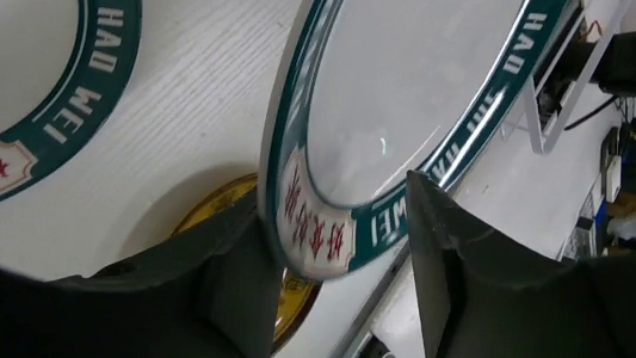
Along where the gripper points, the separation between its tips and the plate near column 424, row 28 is 47 mm.
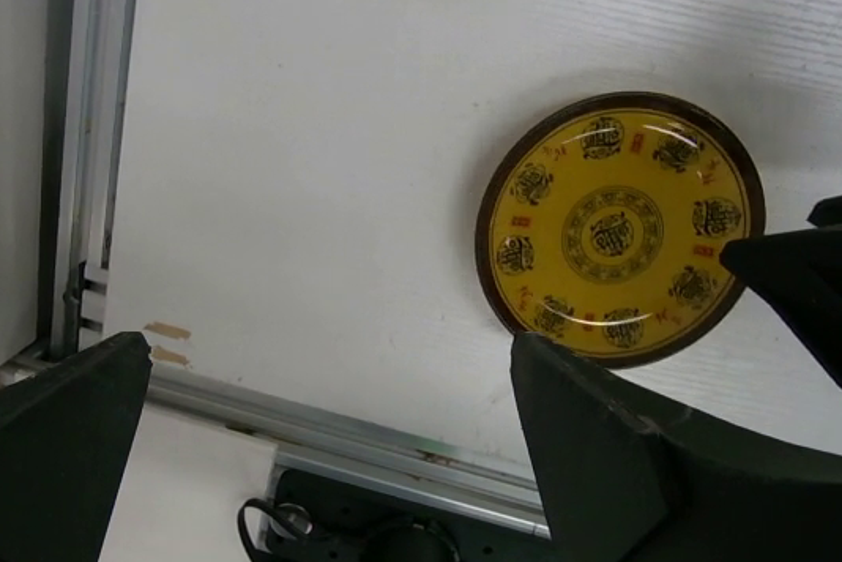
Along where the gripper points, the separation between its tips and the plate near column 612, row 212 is 159 mm.
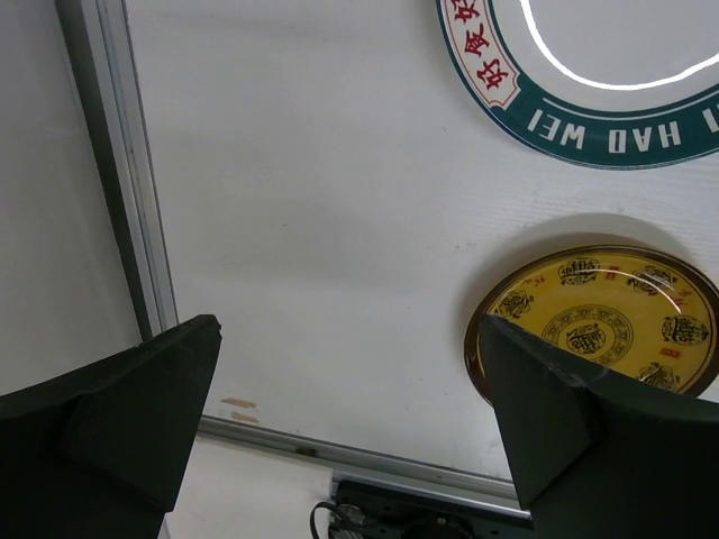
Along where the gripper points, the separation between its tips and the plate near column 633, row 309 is 68 mm.
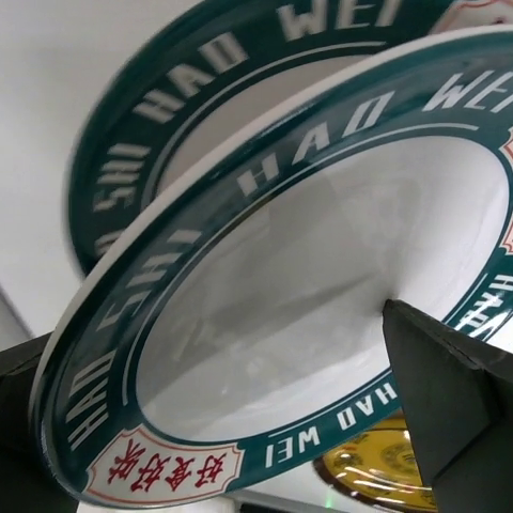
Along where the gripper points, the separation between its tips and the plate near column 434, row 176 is 13 mm.
